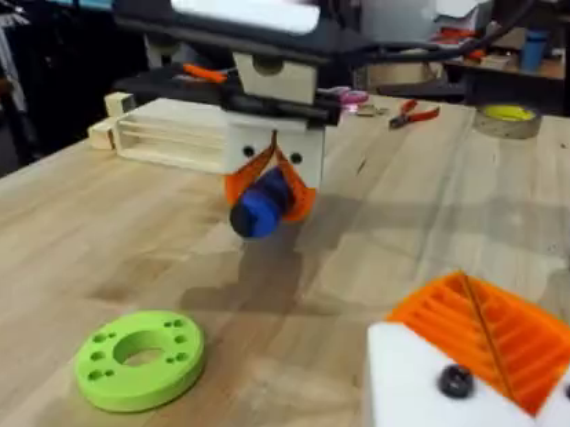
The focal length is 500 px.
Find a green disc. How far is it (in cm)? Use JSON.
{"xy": [123, 386], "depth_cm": 33.5}
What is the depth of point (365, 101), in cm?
93.2
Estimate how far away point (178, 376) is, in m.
0.34
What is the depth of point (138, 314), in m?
0.40
